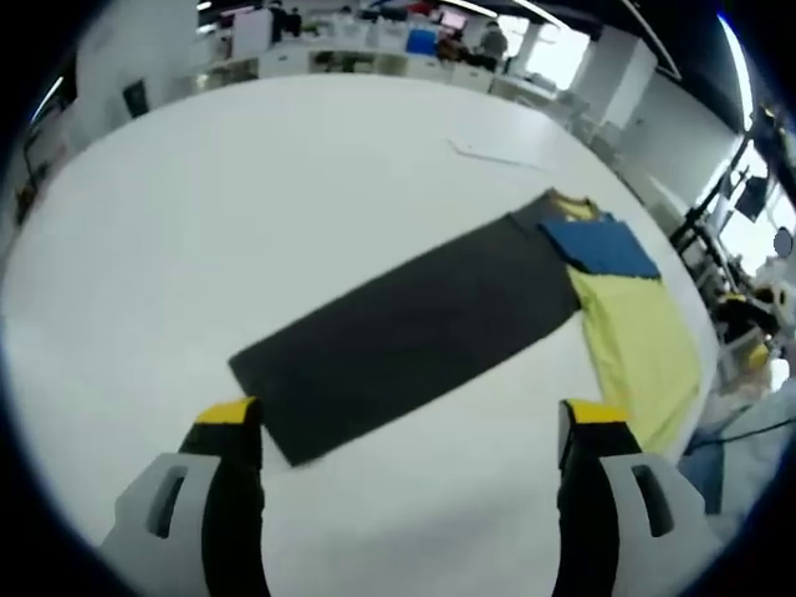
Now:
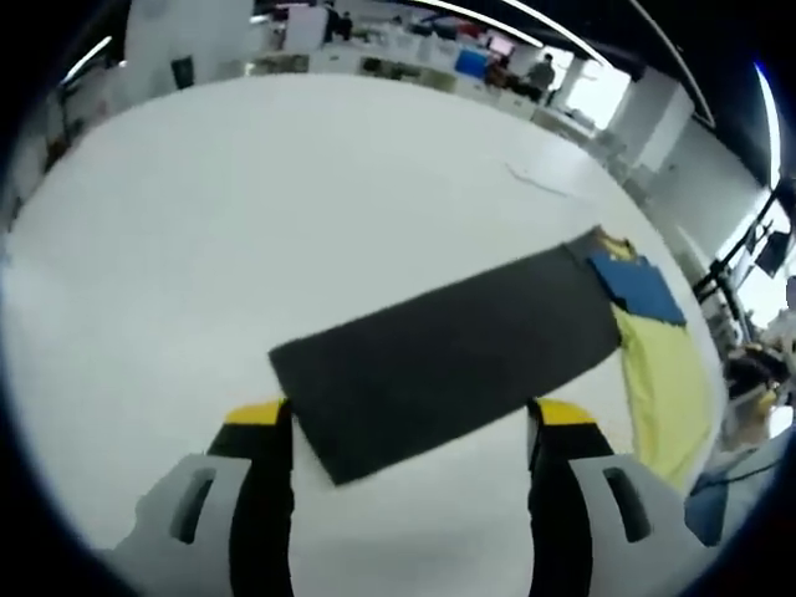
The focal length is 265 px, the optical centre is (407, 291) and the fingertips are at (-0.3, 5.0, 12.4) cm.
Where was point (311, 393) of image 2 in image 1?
[268, 390]
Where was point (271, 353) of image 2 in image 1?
[231, 361]
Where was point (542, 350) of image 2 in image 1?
[492, 323]
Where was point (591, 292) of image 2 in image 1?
[543, 258]
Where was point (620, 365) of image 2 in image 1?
[580, 329]
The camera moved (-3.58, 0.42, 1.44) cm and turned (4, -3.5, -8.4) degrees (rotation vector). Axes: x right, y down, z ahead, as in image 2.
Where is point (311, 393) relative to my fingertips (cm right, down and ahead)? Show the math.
In image 1: (268, 390)
Lens distortion: too large to triangulate
Depth: about 13.2 cm
Right of the camera: about -5.3 cm
Down from the camera: about 5.6 cm
Offset = (right, down, depth) - fingertips = (-5.3, 5.6, 13.2) - (-0.3, 5.0, 12.4) = (-5.0, 0.6, 0.8) cm
Would the fingertips close on that exact spot? no
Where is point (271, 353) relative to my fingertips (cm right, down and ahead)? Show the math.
In image 1: (231, 361)
Lens distortion: too large to triangulate
Depth: about 13.9 cm
Right of the camera: about -8.1 cm
Down from the camera: about 3.7 cm
Offset = (right, down, depth) - fingertips = (-8.1, 3.7, 13.9) - (-0.3, 5.0, 12.4) = (-7.8, -1.3, 1.5) cm
Would the fingertips close on that exact spot? no
